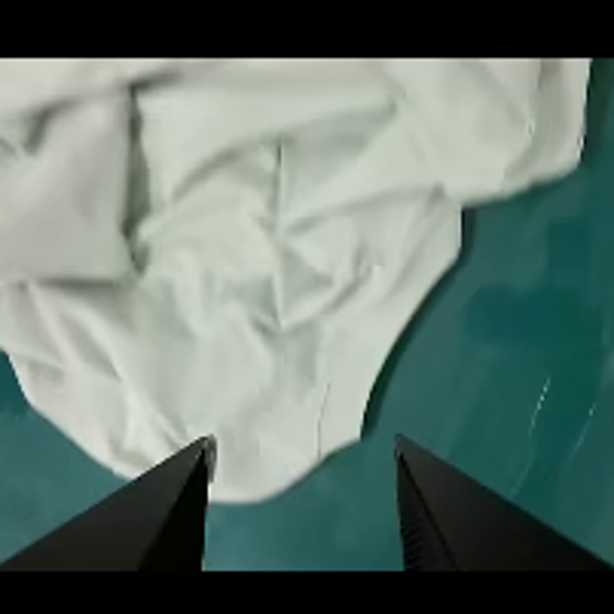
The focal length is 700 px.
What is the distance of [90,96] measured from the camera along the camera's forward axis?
0.395 m

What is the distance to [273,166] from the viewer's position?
0.371 meters

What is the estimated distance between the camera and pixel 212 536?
396 millimetres

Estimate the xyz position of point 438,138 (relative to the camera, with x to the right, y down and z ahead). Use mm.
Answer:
(62, -80, 343)

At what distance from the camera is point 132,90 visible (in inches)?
15.44

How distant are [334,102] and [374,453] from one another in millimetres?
180

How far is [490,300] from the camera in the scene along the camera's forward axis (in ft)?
1.127

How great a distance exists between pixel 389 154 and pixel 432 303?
7.6 centimetres

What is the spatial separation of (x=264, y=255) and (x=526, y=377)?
14.5cm

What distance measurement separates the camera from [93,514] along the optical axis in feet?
0.381

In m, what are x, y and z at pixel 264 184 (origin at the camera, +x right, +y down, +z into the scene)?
(-0.023, -0.064, 0.373)

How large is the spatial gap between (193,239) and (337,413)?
12.3 centimetres

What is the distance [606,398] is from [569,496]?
0.166 ft

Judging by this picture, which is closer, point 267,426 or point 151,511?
point 151,511

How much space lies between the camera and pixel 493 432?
34.8 centimetres

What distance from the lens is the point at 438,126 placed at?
0.343 m

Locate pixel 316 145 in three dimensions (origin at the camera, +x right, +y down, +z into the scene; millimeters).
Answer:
(4, -82, 363)

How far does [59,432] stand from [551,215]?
0.998 feet

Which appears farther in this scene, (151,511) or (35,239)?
(35,239)

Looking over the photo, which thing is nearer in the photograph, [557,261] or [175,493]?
[175,493]

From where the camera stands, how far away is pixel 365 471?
369 millimetres
